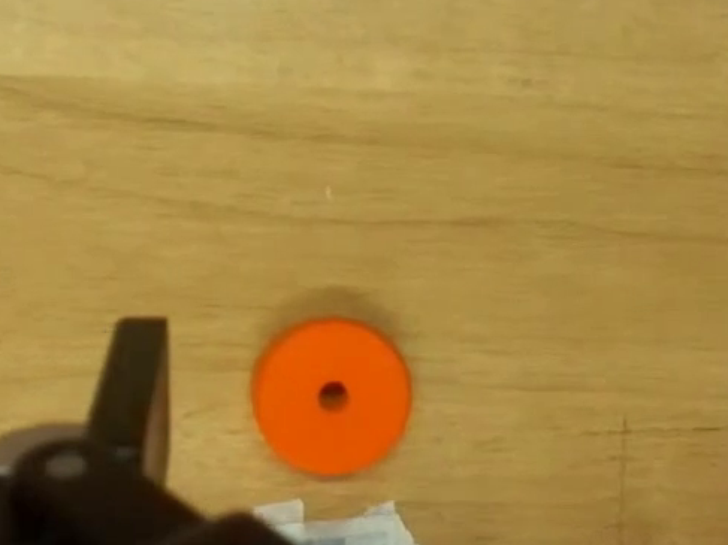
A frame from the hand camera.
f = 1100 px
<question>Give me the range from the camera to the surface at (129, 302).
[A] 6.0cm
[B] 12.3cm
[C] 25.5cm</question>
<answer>[C] 25.5cm</answer>
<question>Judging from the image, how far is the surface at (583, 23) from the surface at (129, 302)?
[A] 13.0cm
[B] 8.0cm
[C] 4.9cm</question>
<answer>[A] 13.0cm</answer>
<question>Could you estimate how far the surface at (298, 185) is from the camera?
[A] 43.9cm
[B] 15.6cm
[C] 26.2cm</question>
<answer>[C] 26.2cm</answer>
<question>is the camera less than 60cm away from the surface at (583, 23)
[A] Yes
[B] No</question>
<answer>[A] Yes</answer>
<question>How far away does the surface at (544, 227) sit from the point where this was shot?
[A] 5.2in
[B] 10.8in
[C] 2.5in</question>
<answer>[B] 10.8in</answer>
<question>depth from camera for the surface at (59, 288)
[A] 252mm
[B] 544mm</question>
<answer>[A] 252mm</answer>
